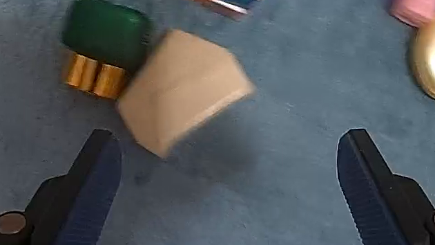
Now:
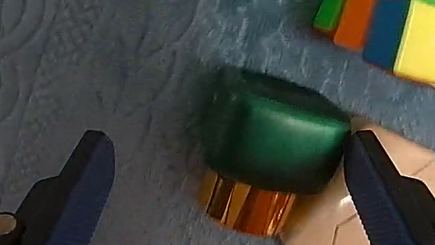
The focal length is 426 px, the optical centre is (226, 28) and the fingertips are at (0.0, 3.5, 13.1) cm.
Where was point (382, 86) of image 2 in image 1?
[199, 16]
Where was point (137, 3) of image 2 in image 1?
out of view
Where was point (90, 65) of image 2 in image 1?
[14, 5]
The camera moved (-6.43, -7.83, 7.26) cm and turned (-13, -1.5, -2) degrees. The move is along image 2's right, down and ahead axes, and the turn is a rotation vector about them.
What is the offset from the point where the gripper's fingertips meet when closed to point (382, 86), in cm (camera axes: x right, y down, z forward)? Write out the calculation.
Match in image 1: (199, 16)
Lens distortion: large, but it mostly cancels out here
Without the rotation = (199, 16) rotated by (13, 1.5, 2) degrees = (212, -84)
Parallax in x = 212 - 382 = -170 px
Pixels from centre = 212 - 226 = -14 px
Depth = (focal length * move right - pixels from centre * move ahead) / parallax = (426 * (-6.43) - (-14) * 7.26) / (-170) = (-2739.18 - (-101.64)) / (-170) = -2637.54 / (-170) = 15.5 cm
Right of the camera ≈ 6.0 cm
Down from the camera ≈ 2.2 cm
From the fingertips = (right, down, depth) - fingertips = (6.0, 2.2, 15.5) - (0.0, 3.5, 13.1) = (6.0, -1.3, 2.4) cm
Would the fingertips close on that exact spot? no
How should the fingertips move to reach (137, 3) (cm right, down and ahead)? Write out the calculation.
Match in image 1: out of view, so can't triangulate
Depth by eye ≈ 13.6 cm
Right of the camera = (x - centre x) * depth / focal length = (137 - 226) * 13.6 / 426 = -2.8 cm
Down from the camera = (y - centre y) * depth / focal length = (3 - 28) * 13.6 / 426 = -0.8 cm
From the fingertips = (right, down, depth) - fingertips = (-2.8, -0.8, 13.6) - (0.0, 3.5, 13.1) = (-2.8, -4.3, 0.5) cm
Would the fingertips close on that exact spot? no
